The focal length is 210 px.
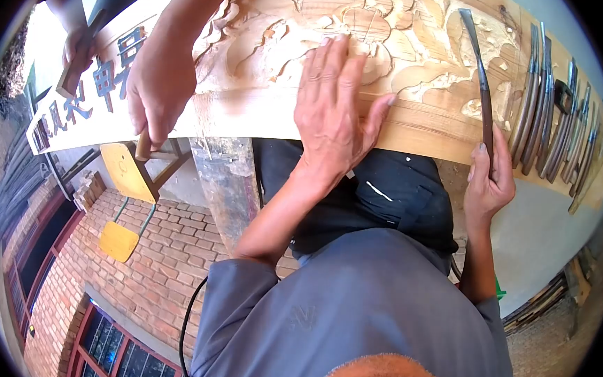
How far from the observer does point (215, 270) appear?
304 mm

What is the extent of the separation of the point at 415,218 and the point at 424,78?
0.231 meters

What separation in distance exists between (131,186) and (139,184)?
0.106 metres

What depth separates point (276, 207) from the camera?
12.84 inches

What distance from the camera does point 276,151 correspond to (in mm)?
404

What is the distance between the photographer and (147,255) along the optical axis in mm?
1104

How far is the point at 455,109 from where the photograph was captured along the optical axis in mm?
222

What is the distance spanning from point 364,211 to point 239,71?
33.2 cm

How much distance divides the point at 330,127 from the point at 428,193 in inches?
9.16

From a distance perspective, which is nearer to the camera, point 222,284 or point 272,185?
point 222,284

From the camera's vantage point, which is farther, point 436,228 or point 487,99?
point 436,228

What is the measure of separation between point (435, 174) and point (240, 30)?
0.386 metres

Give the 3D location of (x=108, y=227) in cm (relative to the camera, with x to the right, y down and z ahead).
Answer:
(-103.5, 19.6, 78.3)

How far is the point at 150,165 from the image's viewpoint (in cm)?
127.8

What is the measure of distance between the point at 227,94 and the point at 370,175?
275 millimetres

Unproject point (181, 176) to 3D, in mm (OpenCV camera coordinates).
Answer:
(-833, -92, 1319)

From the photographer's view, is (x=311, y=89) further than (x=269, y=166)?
No

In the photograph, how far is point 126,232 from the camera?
0.771 meters

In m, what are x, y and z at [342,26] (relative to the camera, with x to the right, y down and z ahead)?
(0.049, -0.195, 0.199)

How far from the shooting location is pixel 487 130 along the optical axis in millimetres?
191

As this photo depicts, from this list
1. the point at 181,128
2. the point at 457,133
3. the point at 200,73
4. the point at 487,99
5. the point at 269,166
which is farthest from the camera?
the point at 269,166

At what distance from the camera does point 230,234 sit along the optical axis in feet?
1.901

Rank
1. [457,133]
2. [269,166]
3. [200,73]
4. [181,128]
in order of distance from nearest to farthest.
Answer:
1. [457,133]
2. [200,73]
3. [181,128]
4. [269,166]
